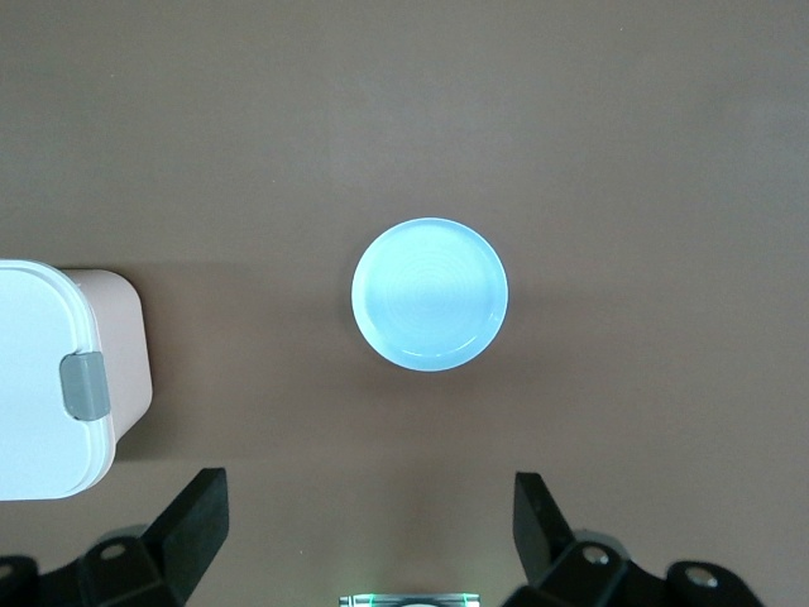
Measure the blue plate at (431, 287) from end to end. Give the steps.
True size: about 18.2 cm
Endpoints: (375, 349), (483, 240)
Apparent size = sqrt((483 - 375)^2 + (349 - 240)^2) = 153 px
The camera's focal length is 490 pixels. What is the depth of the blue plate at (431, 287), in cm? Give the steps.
Distance = focal length * true size / apparent size = 490 * 18.2 / 153 = 58.3 cm
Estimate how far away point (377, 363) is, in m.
0.612
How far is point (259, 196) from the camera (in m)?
0.572
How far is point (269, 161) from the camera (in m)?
0.564
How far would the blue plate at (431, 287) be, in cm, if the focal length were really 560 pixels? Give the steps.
Distance = focal length * true size / apparent size = 560 * 18.2 / 153 = 66.6 cm
